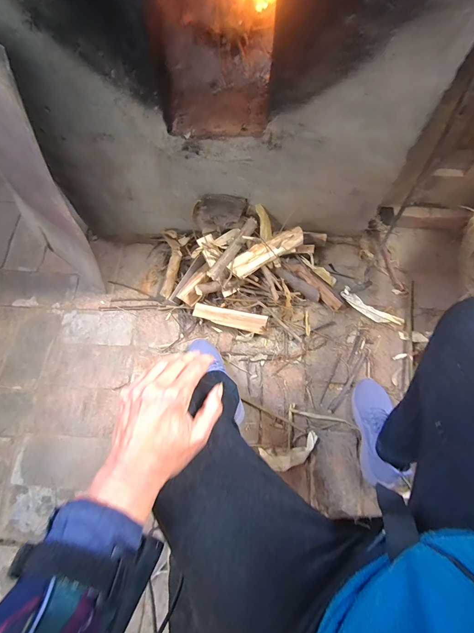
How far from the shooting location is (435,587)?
0.21m

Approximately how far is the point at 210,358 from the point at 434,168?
0.83 metres

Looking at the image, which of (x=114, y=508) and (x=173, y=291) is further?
(x=173, y=291)

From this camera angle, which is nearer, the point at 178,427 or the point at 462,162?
the point at 178,427

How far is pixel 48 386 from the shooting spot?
2.619 feet

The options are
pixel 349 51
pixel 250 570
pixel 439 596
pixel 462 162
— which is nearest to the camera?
pixel 439 596

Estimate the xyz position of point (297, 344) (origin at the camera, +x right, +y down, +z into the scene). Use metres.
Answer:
(0.164, 0.075, 0.823)

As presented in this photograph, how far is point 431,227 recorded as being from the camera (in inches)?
36.45

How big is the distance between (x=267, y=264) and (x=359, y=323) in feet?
1.01

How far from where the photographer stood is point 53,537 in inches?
8.69

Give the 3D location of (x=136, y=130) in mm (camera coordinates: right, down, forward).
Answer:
(-211, -390, 637)

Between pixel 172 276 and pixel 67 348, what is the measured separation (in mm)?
350

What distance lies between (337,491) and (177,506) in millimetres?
555

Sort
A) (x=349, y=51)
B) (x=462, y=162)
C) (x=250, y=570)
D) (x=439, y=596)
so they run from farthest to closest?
(x=462, y=162), (x=349, y=51), (x=250, y=570), (x=439, y=596)

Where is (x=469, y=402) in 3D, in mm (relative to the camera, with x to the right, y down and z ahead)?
(293, 108, 381)

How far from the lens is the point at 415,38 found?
0.48m

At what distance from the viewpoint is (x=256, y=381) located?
79.2 cm

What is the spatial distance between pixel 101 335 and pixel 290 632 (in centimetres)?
74.3

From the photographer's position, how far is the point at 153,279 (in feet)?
3.03

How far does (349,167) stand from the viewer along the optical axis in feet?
2.25

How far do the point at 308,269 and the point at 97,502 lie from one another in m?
0.73

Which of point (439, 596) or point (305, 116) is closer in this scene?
point (439, 596)

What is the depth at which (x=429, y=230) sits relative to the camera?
92.8cm
